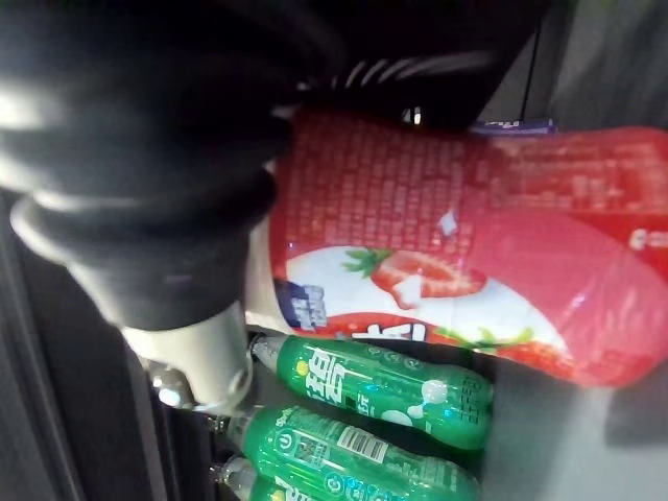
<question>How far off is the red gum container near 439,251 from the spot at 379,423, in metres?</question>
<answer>0.247</answer>
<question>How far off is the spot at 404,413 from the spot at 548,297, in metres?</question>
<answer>0.224</answer>
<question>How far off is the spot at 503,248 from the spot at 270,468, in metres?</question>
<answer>0.256</answer>
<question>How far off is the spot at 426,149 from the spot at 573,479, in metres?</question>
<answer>0.131</answer>
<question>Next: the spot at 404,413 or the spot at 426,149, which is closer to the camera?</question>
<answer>spot at 426,149</answer>
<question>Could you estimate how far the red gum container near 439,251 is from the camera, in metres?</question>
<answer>0.068</answer>
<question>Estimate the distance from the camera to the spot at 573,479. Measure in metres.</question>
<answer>0.113</answer>
